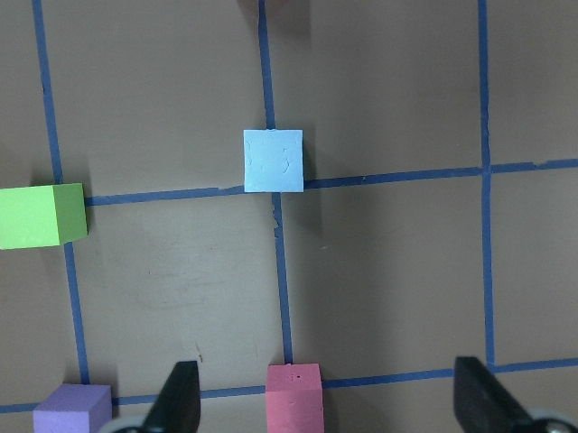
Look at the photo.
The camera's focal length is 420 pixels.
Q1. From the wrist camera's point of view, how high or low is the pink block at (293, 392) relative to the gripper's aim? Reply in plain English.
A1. 15.5 centimetres down in the wrist view.

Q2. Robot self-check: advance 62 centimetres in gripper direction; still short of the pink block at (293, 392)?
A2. no

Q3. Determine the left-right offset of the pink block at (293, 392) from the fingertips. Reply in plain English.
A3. For the pink block at (293, 392): 1.2 centimetres left.

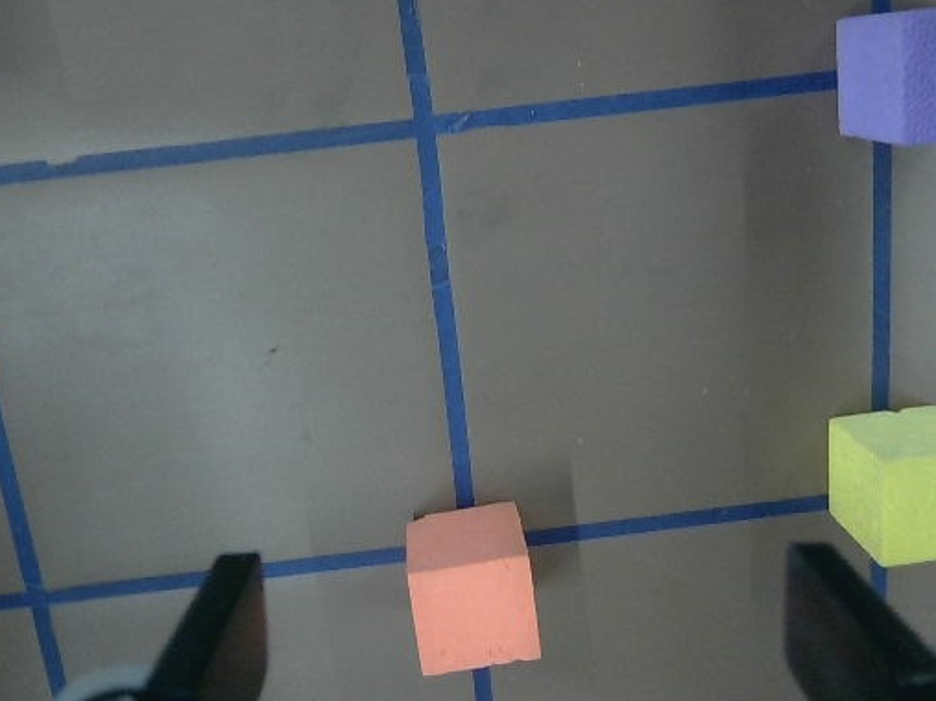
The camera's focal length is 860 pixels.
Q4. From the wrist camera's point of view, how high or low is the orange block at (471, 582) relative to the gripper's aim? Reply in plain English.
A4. 13.2 centimetres down in the wrist view.

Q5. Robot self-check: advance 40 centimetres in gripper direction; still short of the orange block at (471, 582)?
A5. no

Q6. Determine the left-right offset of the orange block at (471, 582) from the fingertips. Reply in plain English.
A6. For the orange block at (471, 582): 0.5 centimetres left.

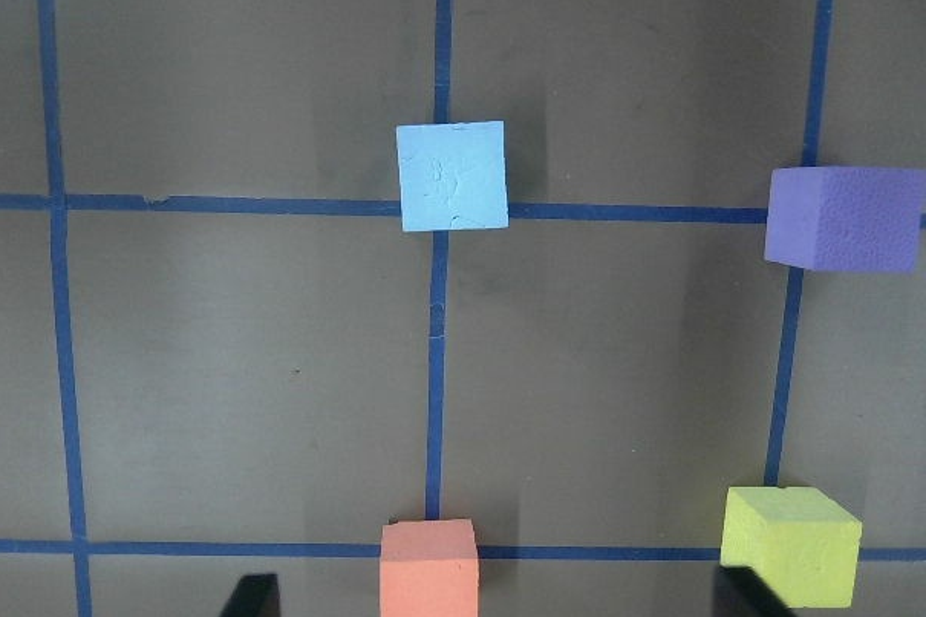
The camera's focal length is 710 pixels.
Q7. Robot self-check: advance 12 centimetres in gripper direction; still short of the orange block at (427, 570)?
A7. yes

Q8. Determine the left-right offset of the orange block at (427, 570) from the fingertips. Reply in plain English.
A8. For the orange block at (427, 570): 2.0 centimetres left.

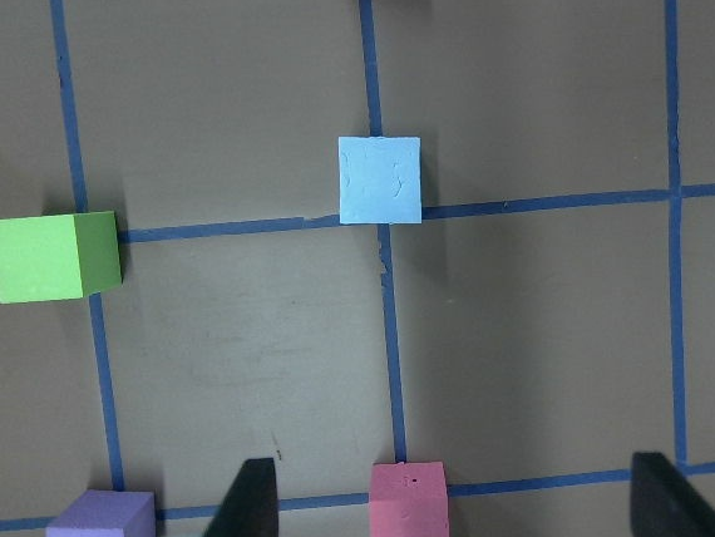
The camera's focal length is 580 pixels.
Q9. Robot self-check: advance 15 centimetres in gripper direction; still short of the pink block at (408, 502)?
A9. yes

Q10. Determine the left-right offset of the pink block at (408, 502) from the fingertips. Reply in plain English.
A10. For the pink block at (408, 502): 1.2 centimetres left.

